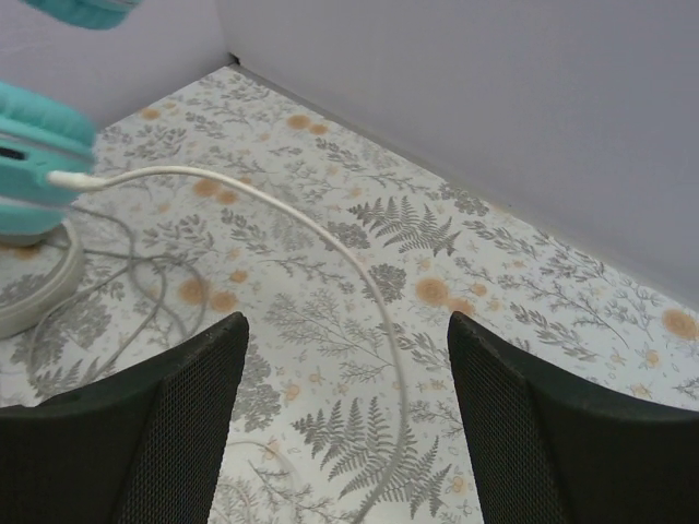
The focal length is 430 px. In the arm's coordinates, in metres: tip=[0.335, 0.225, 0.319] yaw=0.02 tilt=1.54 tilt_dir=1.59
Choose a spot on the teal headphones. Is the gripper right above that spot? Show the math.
Teal headphones: at (47, 137)
Going straight down, the gripper lands at: (347, 496)
Offset right in the picture ≈ -0.108 m
Offset up in the picture ≈ 0.054 m
Picture right, in the arm's axes = (cos(yaw), sin(yaw)) = (cos(0.02), sin(0.02)) = (1.000, 0.020)
Picture up, in the arm's axes = (-sin(yaw), cos(yaw)) = (-0.020, 1.000)
Move = offset right × picture right + offset up × picture up = -0.108 × (1.000, 0.020) + 0.054 × (-0.020, 1.000) = (-0.109, 0.052) m
Goal = tip + move = (0.335, 0.225) + (-0.109, 0.052) = (0.226, 0.277) m
Length of the move = √((-0.109)² + 0.052²) = 0.121 m
Lined up (within 0.02 m)? 0.121 ≥ 0.02, so no
